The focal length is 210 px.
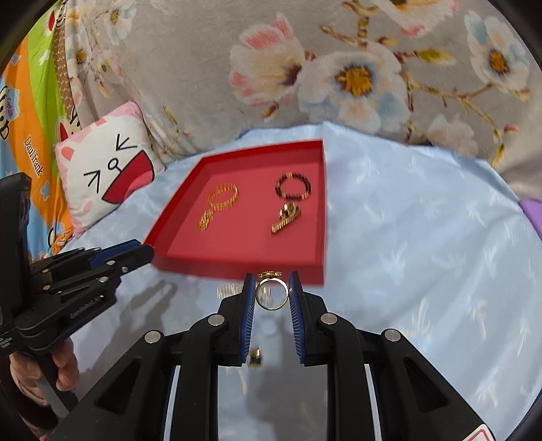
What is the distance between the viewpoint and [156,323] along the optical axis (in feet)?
0.693

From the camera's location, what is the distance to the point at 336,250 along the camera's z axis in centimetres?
24.3

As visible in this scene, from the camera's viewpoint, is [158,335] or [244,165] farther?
[244,165]

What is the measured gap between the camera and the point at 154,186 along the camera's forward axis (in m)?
0.473

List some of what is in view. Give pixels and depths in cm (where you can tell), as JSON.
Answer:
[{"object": "cat-face cushion", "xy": [108, 169], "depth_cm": 44.9}, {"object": "dark beaded bracelet", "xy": [292, 186]}, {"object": "small gold chain", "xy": [205, 222]}, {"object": "gold bracelet", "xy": [223, 198]}, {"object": "gold ring", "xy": [271, 294]}, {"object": "light blue cloth", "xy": [423, 244], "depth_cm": 20.8}]

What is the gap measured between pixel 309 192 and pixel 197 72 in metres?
0.377

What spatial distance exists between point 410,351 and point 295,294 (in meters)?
0.060

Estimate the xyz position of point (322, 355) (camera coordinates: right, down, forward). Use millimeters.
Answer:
(18, 45, 64)

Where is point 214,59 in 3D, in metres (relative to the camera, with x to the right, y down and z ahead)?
(-0.122, -0.355, 0.324)

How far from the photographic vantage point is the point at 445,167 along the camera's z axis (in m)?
0.255

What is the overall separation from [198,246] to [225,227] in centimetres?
4.9

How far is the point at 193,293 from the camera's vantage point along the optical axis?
23.9 centimetres

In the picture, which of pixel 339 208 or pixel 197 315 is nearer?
pixel 197 315

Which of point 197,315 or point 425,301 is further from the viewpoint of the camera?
point 197,315

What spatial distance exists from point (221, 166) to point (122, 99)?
557 mm

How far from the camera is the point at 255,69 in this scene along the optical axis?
328 mm

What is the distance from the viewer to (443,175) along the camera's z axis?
249 mm

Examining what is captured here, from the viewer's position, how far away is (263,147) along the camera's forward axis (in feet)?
1.188
